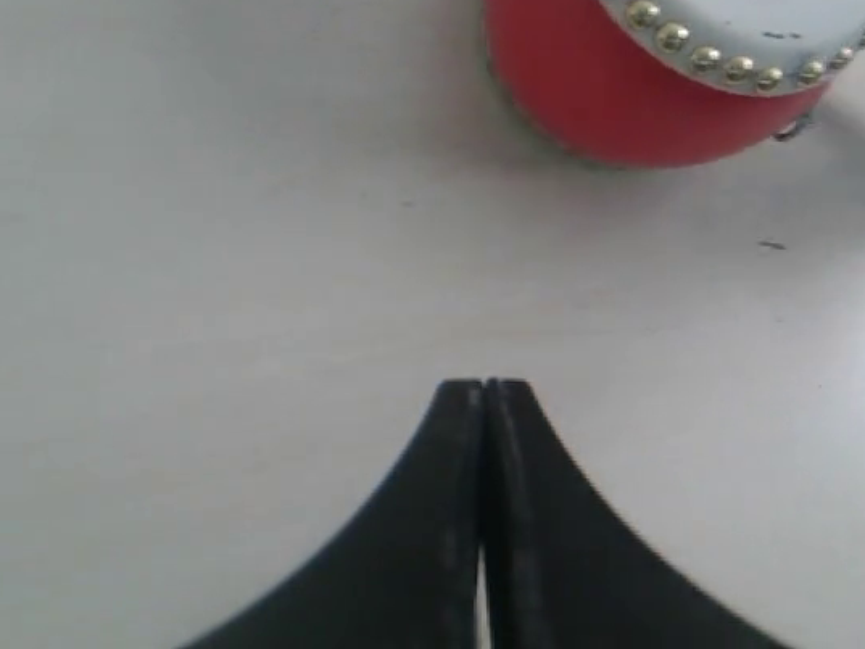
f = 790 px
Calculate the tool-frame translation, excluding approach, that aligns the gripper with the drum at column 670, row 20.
The alignment correction needed for the drum at column 670, row 20 in gripper coordinates is 53 millimeters right and 47 millimeters up.
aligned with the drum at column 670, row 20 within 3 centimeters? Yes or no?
No.
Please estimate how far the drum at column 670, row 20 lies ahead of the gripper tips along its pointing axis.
The forward distance from the fingertips along the tool axis to the drum at column 670, row 20 is 138 millimeters.
